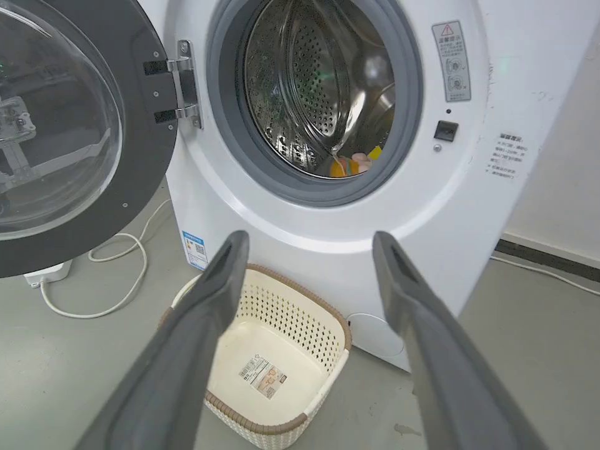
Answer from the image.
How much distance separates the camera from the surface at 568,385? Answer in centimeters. About 59.3 cm.
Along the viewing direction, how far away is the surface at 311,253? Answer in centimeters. About 55.1 cm.
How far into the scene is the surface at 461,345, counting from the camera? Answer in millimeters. About 68 mm.
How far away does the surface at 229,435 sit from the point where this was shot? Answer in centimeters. About 52.1 cm.
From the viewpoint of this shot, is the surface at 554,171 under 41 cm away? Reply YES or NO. NO.
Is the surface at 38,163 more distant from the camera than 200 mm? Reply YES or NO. YES.
